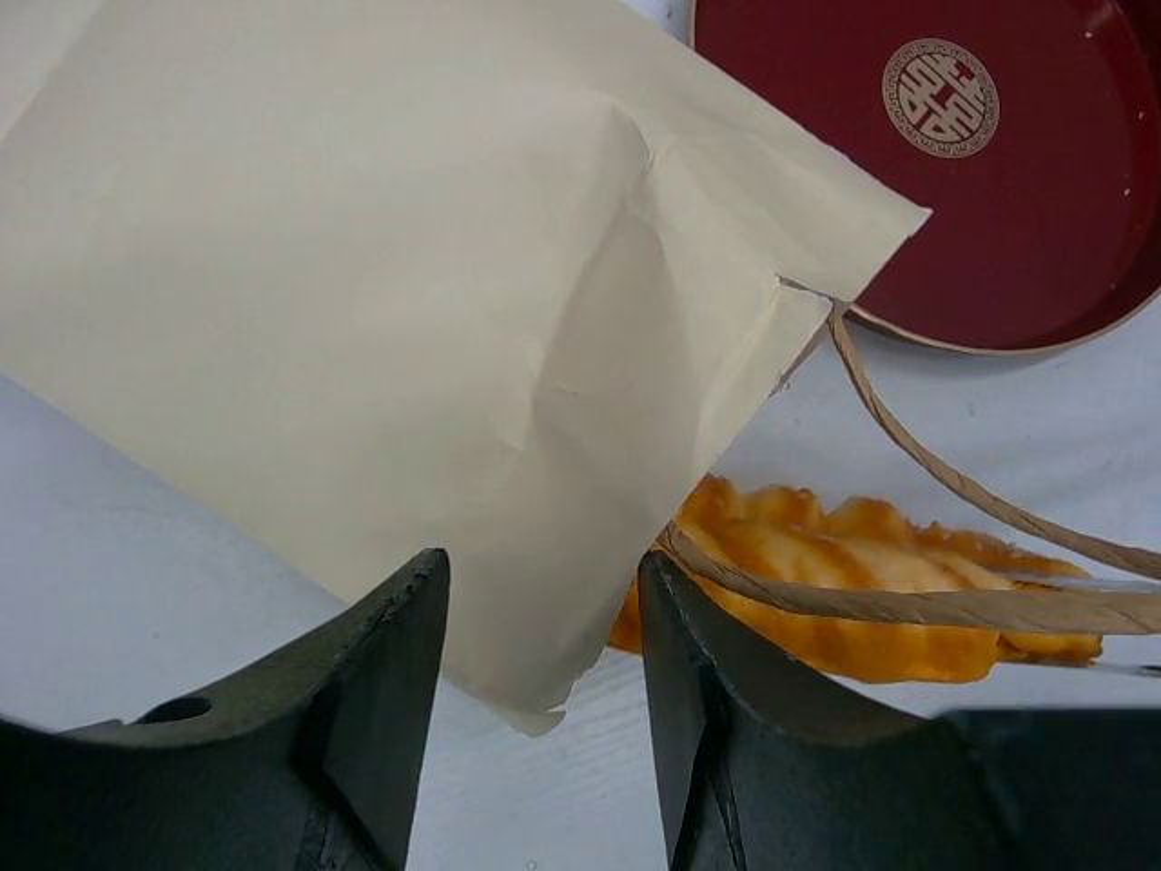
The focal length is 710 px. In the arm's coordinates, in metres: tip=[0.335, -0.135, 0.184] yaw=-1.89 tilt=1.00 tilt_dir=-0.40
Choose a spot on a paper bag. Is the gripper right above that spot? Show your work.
Paper bag: at (405, 276)
Spot straight below the gripper: (544, 556)
Gap right in the image ≈ -0.035 m
Gap up in the image ≈ 0.067 m
Image right, in the arm's axes = (cos(yaw), sin(yaw)) = (cos(-1.89), sin(-1.89)) = (-0.314, -0.949)
Image up, in the arm's axes = (-sin(yaw), cos(yaw)) = (0.949, -0.314)
Move = gap right × image right + gap up × image up = -0.035 × (-0.314, -0.949) + 0.067 × (0.949, -0.314) = (0.075, 0.012) m
Target = tip + move = (0.335, -0.135) + (0.075, 0.012) = (0.410, -0.123) m
Distance to move = √(0.075² + 0.012²) = 0.076 m
Lined up (within 0.02 m)? 0.076 ≥ 0.02, so no
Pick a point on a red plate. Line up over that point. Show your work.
Red plate: at (1005, 117)
Spot straight below the gripper: (544, 556)
Gap right in the image ≈ 0.263 m
Gap up in the image ≈ 0.236 m
Image right, in the arm's axes = (cos(yaw), sin(yaw)) = (cos(-1.89), sin(-1.89)) = (-0.314, -0.949)
Image up, in the arm's axes = (-sin(yaw), cos(yaw)) = (0.949, -0.314)
Move = gap right × image right + gap up × image up = 0.263 × (-0.314, -0.949) + 0.236 × (0.949, -0.314) = (0.141, -0.324) m
Target = tip + move = (0.335, -0.135) + (0.141, -0.324) = (0.476, -0.459) m
Distance to move = √(0.141² + (-0.324)²) = 0.353 m
Lined up to begin with (within 0.02 m)? 0.353 ≥ 0.02, so no
